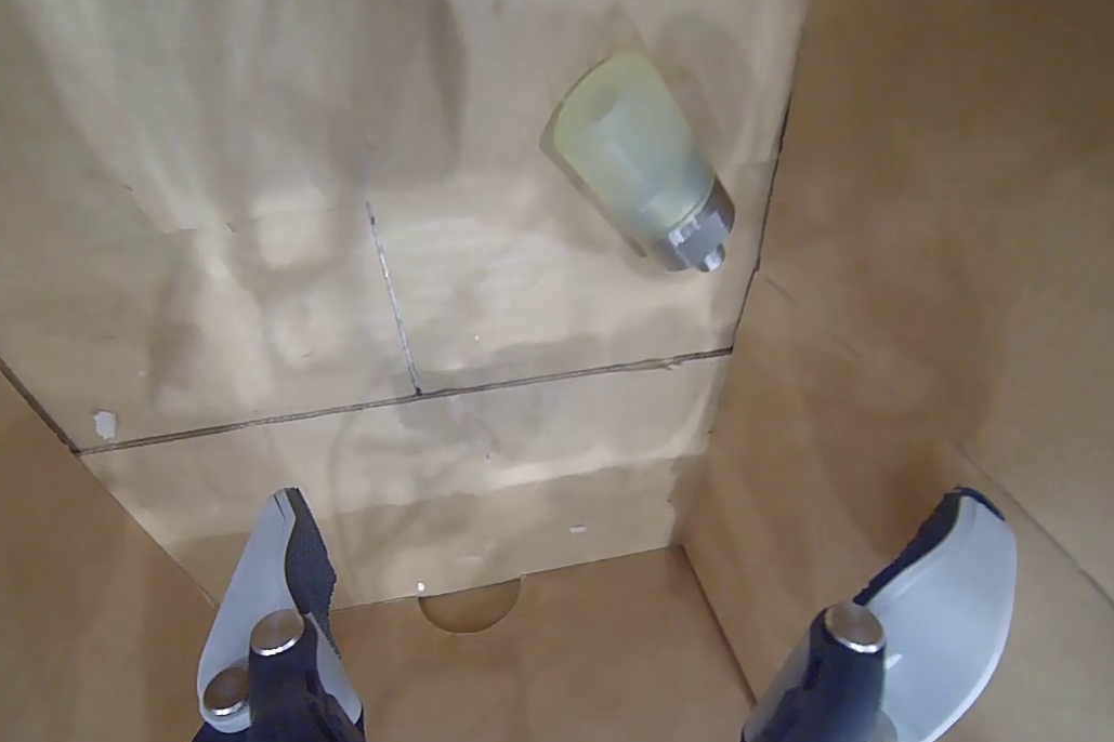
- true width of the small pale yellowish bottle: 31 millimeters
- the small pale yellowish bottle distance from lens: 133 millimeters
